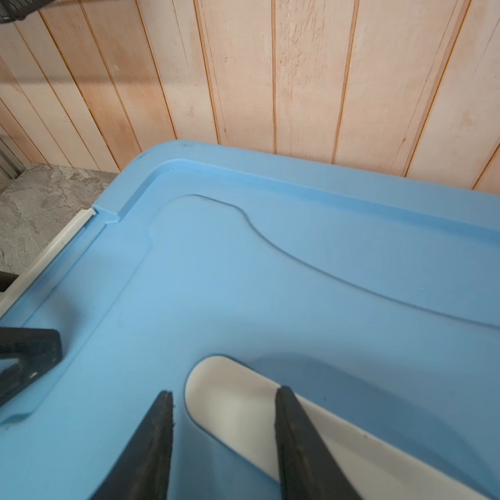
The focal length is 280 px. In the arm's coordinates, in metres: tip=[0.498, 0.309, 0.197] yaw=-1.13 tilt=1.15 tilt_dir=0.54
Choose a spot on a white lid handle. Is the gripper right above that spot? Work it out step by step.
White lid handle: pixel (232, 416)
Spot straight below the gripper: (221, 405)
Gap right in the image: about 0.004 m
Gap up in the image: about -0.003 m
Image right, in the arm's axes = (cos(yaw), sin(yaw)) = (cos(-1.13), sin(-1.13)) = (0.427, -0.904)
Image up, in the arm's axes = (-sin(yaw), cos(yaw)) = (0.904, 0.427)
Move = gap right * image right + gap up * image up = 0.004 * (0.427, -0.904) + (-0.003) * (0.904, 0.427) = (-0.001, -0.005) m
Goal = tip + move = (0.498, 0.309) + (-0.001, -0.005) = (0.497, 0.304) m
Distance to move = sqrt((-0.001)^2 + (-0.005)^2) = 0.005 m
Lined up (within 0.02 m)? 0.005 < 0.02, so yes
